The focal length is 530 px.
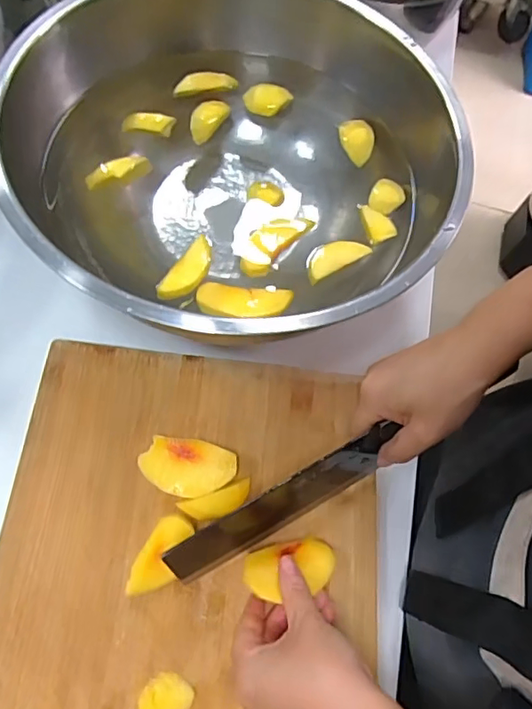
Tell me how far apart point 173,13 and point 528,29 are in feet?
6.932

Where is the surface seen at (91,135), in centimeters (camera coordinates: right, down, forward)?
(-17.0, -21.4, 52.2)

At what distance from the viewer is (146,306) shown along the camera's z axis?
1.143 ft

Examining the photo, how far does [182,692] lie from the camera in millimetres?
366

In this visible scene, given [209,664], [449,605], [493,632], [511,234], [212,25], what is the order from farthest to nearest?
[511,234]
[212,25]
[209,664]
[449,605]
[493,632]

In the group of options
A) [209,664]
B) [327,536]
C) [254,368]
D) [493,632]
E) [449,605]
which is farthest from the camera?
[254,368]

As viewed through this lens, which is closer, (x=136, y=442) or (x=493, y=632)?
(x=493, y=632)

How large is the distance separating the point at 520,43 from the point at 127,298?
235.2cm

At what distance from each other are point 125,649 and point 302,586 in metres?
0.140

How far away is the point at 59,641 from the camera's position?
14.70 inches

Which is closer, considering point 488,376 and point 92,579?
point 488,376

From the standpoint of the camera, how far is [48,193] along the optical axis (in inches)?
17.71

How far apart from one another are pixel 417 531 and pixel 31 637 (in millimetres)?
307

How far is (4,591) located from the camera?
385 mm

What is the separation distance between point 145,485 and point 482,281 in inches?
59.58

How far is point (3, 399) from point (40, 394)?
44mm

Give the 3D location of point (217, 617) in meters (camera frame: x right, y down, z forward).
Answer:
(-0.037, 0.198, 0.390)

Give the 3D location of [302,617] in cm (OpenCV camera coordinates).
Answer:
(2.3, 16.6, 32.8)

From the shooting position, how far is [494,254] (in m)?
1.702

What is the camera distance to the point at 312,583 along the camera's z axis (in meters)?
0.383

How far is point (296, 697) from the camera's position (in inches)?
11.52

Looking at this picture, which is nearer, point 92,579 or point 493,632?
point 493,632

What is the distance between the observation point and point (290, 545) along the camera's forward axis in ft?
1.318
